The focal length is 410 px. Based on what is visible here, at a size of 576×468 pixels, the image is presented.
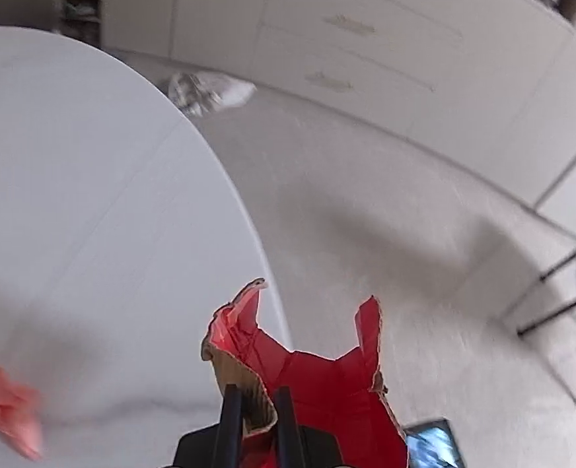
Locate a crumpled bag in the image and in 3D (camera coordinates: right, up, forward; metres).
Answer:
(209, 90), at (-0.318, 0.624, 1.643)

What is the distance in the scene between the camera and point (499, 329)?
4.420ft

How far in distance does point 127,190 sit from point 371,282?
1.086 m

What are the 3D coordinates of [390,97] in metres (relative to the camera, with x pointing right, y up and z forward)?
(0.462, 0.628, 1.735)

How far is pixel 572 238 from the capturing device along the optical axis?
1931 millimetres

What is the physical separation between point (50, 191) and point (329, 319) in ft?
3.213

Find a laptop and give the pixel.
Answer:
(437, 456)

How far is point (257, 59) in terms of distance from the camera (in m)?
1.755

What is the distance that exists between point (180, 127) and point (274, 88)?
5.154 ft

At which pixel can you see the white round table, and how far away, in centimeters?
(104, 192), 31.5 centimeters

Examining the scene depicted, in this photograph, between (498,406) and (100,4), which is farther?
(100,4)

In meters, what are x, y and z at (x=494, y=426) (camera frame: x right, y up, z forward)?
(0.691, -0.589, 1.094)

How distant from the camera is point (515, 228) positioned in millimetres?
1770

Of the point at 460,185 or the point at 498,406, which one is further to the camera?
the point at 460,185

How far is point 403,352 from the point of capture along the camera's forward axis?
1.173 m

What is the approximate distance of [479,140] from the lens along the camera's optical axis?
1.744 metres

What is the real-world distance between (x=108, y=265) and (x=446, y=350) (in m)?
1.206

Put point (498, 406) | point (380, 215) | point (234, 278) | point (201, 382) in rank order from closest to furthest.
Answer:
point (201, 382), point (234, 278), point (498, 406), point (380, 215)

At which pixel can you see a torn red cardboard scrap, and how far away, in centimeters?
(315, 397), 14.6 centimeters

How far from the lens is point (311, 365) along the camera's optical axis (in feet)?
0.512

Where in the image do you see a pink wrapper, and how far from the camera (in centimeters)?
(11,410), 17.7 centimeters

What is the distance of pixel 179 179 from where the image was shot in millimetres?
342
